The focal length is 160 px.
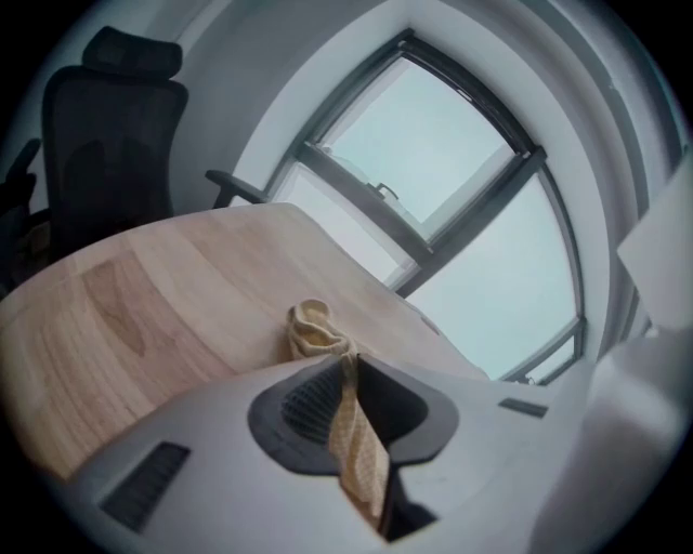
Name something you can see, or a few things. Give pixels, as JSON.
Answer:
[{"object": "pants", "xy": [313, 330]}]

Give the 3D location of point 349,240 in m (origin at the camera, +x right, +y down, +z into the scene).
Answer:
(0.010, -0.193, 0.873)

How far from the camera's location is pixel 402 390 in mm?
66

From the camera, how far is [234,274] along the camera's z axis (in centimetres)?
20.1

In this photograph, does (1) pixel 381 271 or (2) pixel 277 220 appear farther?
(1) pixel 381 271

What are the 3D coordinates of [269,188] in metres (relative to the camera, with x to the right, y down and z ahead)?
(-0.413, -0.462, 0.751)

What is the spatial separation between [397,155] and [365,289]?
707mm

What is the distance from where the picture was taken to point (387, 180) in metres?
0.74

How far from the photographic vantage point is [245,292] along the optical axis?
19.6 centimetres

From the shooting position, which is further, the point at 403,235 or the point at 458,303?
the point at 458,303

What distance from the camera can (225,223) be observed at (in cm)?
25.0

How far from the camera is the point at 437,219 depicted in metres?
0.76

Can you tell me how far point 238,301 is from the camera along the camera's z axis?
0.595 feet

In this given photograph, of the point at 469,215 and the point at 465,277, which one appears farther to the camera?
the point at 465,277

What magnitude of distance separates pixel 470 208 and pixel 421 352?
0.68m

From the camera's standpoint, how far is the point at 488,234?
28.13 inches

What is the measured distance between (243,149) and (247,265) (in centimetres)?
55.9

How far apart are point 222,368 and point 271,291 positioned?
12.6 cm
